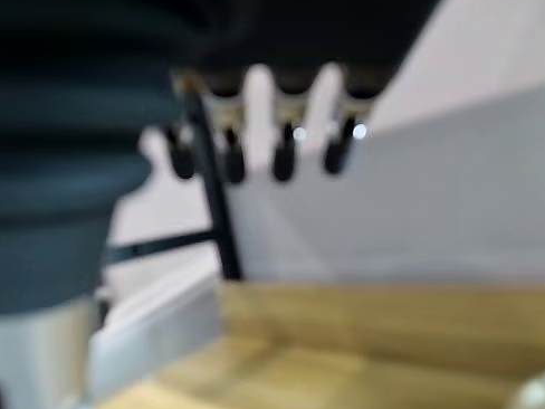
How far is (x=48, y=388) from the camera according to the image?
0.09 meters

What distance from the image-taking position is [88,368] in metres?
0.10

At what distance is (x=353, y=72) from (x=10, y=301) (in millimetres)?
97

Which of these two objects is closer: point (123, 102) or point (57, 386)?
point (123, 102)

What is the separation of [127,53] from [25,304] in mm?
58

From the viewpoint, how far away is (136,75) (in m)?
0.06

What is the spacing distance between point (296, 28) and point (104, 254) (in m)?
0.07

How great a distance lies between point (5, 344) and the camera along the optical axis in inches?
3.15

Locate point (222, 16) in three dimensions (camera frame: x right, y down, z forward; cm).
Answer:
(-0.9, -3.3, 6.5)

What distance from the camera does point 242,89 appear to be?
0.13 metres

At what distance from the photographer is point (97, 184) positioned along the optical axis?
0.06 m

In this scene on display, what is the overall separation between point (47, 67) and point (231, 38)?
0.04 m

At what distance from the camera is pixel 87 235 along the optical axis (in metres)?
0.07

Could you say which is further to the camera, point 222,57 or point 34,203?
point 222,57

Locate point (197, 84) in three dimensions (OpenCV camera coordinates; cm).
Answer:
(-2.5, -3.9, 12.0)

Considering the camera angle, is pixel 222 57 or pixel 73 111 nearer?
pixel 73 111

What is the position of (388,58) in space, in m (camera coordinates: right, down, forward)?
(0.028, -0.035, 0.091)

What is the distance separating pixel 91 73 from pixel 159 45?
1.1cm

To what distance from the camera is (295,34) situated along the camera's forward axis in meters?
0.08

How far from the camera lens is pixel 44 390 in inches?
3.61

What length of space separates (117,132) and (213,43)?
0.086 feet
